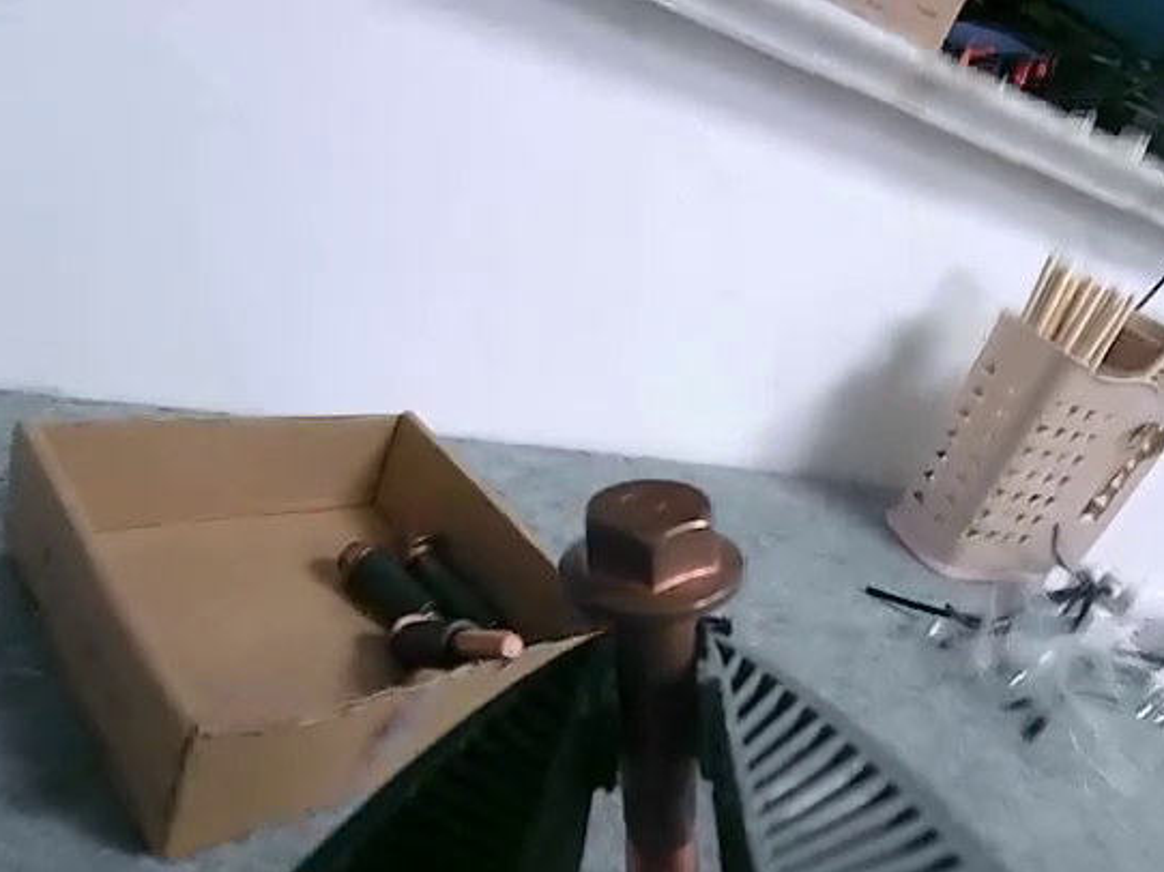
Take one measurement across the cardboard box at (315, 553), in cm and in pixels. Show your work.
Actual size ≈ 15.6 cm
Edge pixels: (65, 663), (477, 483)
Size in pixels = √((477 - 65)² + (663 - 483)²) = 450 px
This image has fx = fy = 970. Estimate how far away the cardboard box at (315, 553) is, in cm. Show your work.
Distance from the camera = focal length × actual size / size in pixels = 970 × 15.6 / 450 = 33.6 cm
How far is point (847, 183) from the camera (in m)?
0.560
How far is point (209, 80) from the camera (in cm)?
39.0
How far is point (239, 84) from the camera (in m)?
0.395
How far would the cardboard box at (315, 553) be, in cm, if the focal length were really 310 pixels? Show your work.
Distance from the camera = focal length × actual size / size in pixels = 310 × 15.6 / 450 = 10.7 cm
